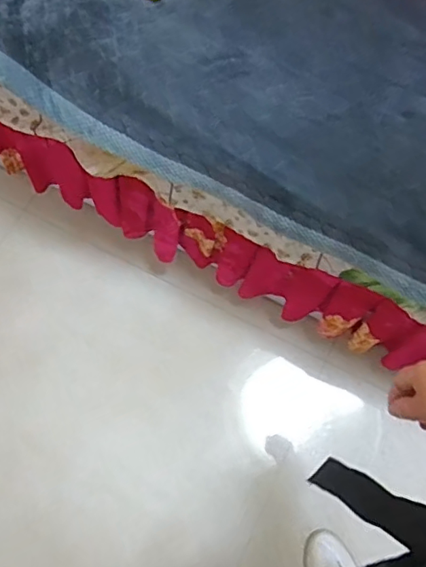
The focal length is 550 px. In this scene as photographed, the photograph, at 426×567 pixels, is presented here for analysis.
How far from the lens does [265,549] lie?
107.1 centimetres

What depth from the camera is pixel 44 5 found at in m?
0.85

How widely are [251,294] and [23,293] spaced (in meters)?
0.51

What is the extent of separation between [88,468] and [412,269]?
0.76 m

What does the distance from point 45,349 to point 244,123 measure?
2.225ft

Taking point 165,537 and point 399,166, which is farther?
point 165,537

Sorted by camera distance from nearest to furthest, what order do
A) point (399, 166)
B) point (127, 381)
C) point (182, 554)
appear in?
point (399, 166) → point (182, 554) → point (127, 381)

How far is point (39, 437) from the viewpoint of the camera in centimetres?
115.7

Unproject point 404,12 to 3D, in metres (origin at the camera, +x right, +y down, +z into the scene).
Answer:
(0.318, -0.449, 0.879)

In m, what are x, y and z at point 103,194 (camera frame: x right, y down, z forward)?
(-0.221, -0.180, 1.092)

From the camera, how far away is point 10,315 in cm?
121.0

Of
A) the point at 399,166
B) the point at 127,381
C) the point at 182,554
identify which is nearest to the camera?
the point at 399,166

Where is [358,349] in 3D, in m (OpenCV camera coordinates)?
(0.292, 0.131, 1.119)

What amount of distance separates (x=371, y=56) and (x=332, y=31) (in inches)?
2.98

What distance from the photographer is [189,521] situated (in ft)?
3.58

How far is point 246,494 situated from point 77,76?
2.728 ft

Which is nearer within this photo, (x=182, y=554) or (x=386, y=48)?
(x=386, y=48)

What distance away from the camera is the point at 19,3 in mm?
849

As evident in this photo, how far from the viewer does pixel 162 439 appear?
1.15 m

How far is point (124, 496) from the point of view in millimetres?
1121

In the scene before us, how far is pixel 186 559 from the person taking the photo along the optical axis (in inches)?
41.97

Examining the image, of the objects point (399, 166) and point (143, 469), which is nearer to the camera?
point (399, 166)

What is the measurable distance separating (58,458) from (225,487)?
0.34 m
